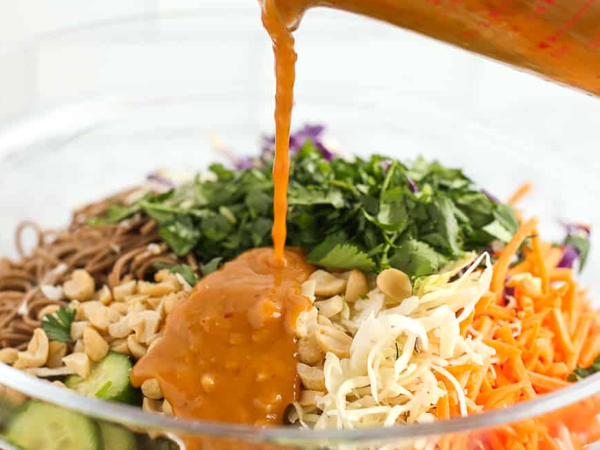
Prompt: Length of the chopped cilantro at column 331, row 214?
Response: around 16.5 centimetres

Prompt: Where along the depth axis is the shredded carrot at column 511, row 255, counting from the camera?
Response: around 61.7 centimetres

